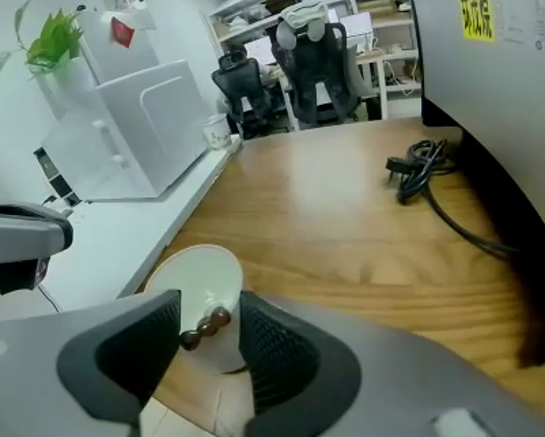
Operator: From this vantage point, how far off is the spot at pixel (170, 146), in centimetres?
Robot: 39.0cm
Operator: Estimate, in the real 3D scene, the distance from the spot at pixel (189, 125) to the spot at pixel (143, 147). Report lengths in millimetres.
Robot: 165mm
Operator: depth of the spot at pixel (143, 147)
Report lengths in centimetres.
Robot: 32.1cm
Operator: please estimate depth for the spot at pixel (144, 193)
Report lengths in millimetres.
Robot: 373mm
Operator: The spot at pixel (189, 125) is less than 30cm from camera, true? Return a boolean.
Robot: False
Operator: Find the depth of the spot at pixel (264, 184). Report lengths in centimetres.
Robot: 39.6cm
